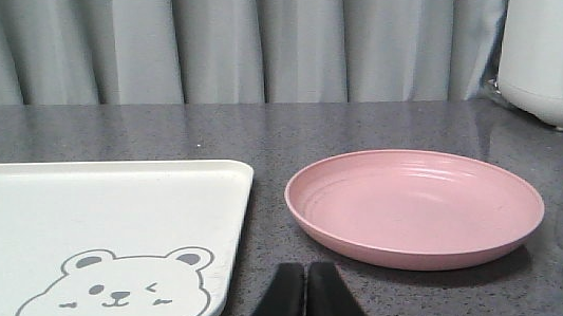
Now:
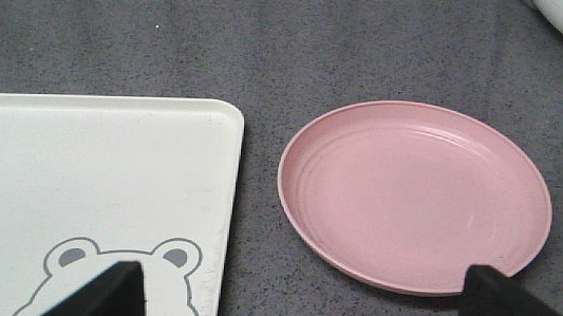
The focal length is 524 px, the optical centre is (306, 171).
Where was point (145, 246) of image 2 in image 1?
[159, 253]
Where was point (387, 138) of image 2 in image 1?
[385, 178]
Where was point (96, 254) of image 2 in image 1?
[112, 259]
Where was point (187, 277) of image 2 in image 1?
[199, 270]
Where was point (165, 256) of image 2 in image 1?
[178, 258]
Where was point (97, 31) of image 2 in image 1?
[123, 134]
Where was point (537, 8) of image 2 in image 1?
[510, 105]
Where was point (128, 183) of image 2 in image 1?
[145, 215]
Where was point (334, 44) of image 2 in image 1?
[333, 133]
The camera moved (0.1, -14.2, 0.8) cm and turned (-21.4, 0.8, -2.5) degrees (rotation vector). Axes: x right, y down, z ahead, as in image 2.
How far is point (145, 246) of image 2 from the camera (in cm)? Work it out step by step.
In image 1: (159, 253)
Lens distortion: small
Without the rotation = (159, 253) rotated by (21.4, -0.8, 2.5) degrees = (150, 48)
Shift in y = 48 - 246 = -198 px
Pixels from centre = 48 - 171 = -123 px
Depth = (focal length * move down - pixels from centre * move ahead) / shift = (524 * (-14.2) - (-123) * 0.8) / (-198) = (-7440.8 - (-98.4)) / (-198) = -7342.4 / (-198) = 37.1 cm
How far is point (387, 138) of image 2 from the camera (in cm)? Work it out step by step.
In image 1: (385, 178)
Lens distortion: small
Without the rotation = (385, 178) rotated by (21.4, -0.8, 2.5) degrees = (387, -22)
Shift in y = -22 - 138 = -160 px
Pixels from centre = -22 - 171 = -193 px
Depth = (focal length * move down - pixels from centre * move ahead) / shift = (524 * (-14.2) - (-193) * 0.8) / (-160) = (-7440.8 - (-154.4)) / (-160) = -7286.4 / (-160) = 45.5 cm
